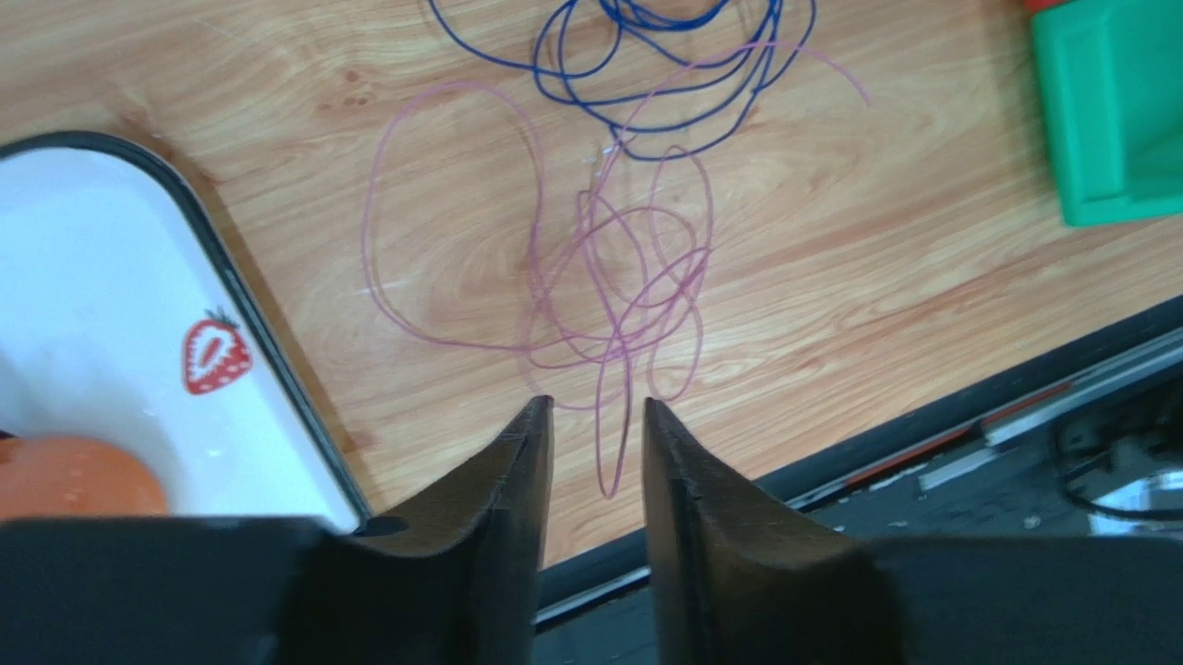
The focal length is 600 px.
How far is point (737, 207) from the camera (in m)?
0.326
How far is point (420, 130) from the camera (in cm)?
28.4
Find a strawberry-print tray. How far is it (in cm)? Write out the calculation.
Pixel: (145, 368)
Endpoints: (10, 432), (251, 297)
Span in the image = √((251 − 10)² + (432 − 297)²) = 276 px
True span ≈ 12.9 cm
Depth = focal length × true span ÷ span in the image = 600 × 12.9 ÷ 276 = 28.0 cm
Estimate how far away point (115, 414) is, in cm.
28.1
